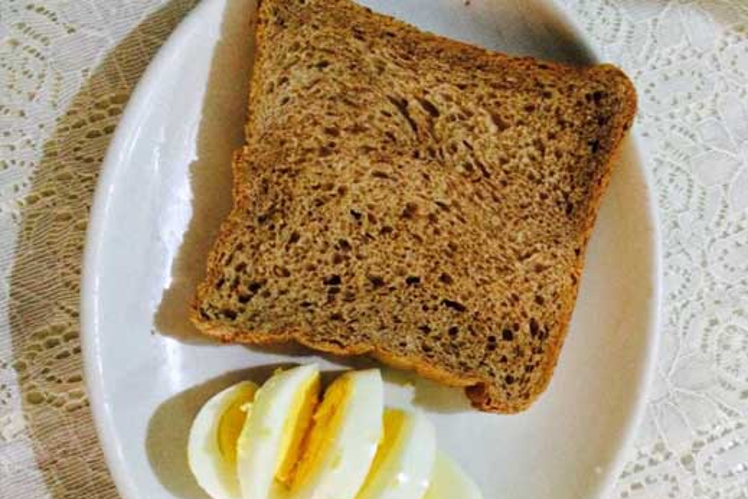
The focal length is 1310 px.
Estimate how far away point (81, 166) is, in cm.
34.6
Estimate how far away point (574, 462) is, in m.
0.356
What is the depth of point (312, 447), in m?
0.322
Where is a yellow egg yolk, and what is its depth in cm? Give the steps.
Location: (323, 430)
Endpoints: (294, 488), (348, 377)
Span in the image = √((348 - 294)² + (488 - 377)²) = 123 px
Physical span ≈ 3.0 cm
Distance = focal length · physical span / span in the image = 1310 · 3.0 / 123 = 32.0 cm
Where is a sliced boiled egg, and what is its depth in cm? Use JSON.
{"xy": [336, 453], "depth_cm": 31.5}
